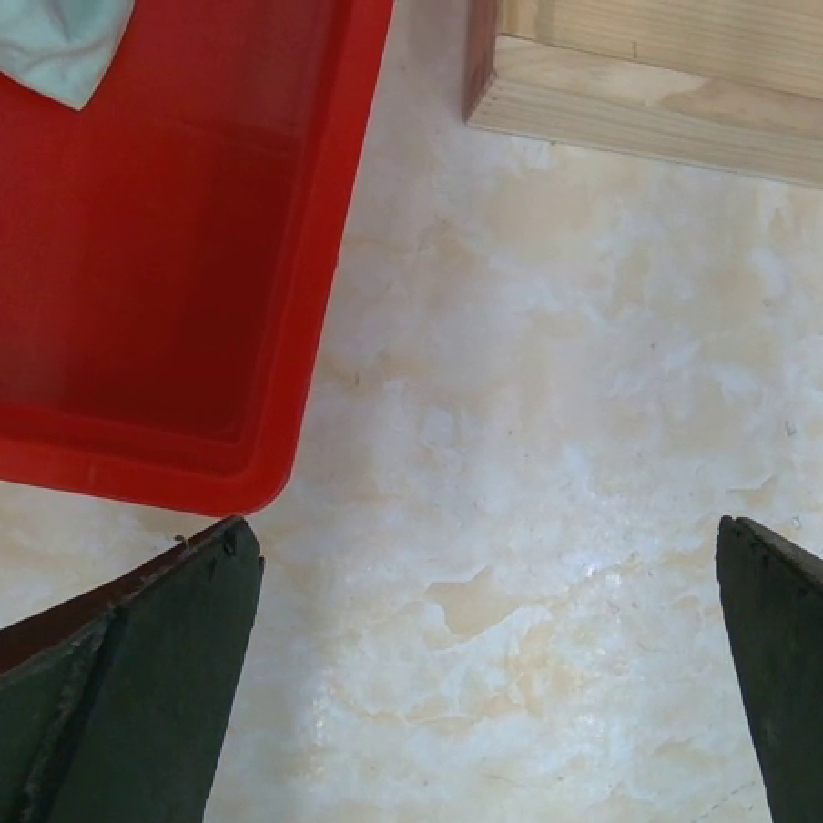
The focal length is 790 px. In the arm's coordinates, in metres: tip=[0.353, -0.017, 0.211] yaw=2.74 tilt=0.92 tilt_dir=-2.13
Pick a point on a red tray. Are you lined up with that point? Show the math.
Red tray: at (15, 292)
Going straight down, the gripper lands at: (392, 497)
Error right in the picture ≈ -0.147 m
Error up in the picture ≈ 0.080 m
Picture right, in the arm's axes = (cos(yaw), sin(yaw)) = (cos(2.74), sin(2.74)) = (-0.920, 0.391)
Picture up, in the arm's axes = (-sin(yaw), cos(yaw)) = (-0.391, -0.920)
Move = error right × picture right + error up × picture up = -0.147 × (-0.920, 0.391) + 0.080 × (-0.391, -0.920) = (0.104, -0.131) m
Goal = tip + move = (0.353, -0.017) + (0.104, -0.131) = (0.457, -0.148) m
Length of the move = √(0.104² + (-0.131)²) = 0.167 m
Lined up (within 0.02 m)? 0.167 ≥ 0.02, so no
